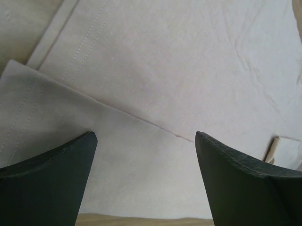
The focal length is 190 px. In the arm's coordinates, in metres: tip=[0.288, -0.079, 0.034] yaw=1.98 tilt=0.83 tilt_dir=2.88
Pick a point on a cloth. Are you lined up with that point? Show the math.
Cloth: pixel (179, 71)
Spot straight below the gripper: (129, 126)
Error right in the image ~ 0.059 m
Error up in the image ~ 0.050 m
Image right, in the arm's axes = (cos(yaw), sin(yaw)) = (cos(1.98), sin(1.98)) = (-0.398, 0.917)
Image up, in the arm's axes = (-sin(yaw), cos(yaw)) = (-0.917, -0.398)
Move = error right * image right + error up * image up = 0.059 * (-0.398, 0.917) + 0.050 * (-0.917, -0.398) = (-0.069, 0.034) m
Target = tip + move = (0.288, -0.079) + (-0.069, 0.034) = (0.219, -0.045) m
Length of the move = sqrt((-0.069)**2 + 0.034**2) = 0.077 m
Lined up (within 0.02 m)? 0.077 >= 0.02, so no
